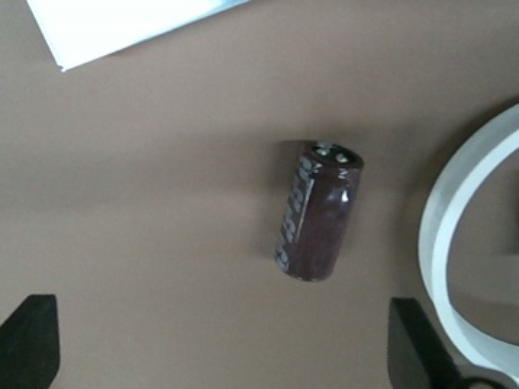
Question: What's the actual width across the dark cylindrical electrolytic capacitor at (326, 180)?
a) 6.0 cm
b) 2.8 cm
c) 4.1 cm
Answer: b) 2.8 cm

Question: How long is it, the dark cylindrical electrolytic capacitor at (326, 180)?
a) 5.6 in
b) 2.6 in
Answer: b) 2.6 in

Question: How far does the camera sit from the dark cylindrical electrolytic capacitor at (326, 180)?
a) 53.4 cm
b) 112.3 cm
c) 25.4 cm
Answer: c) 25.4 cm

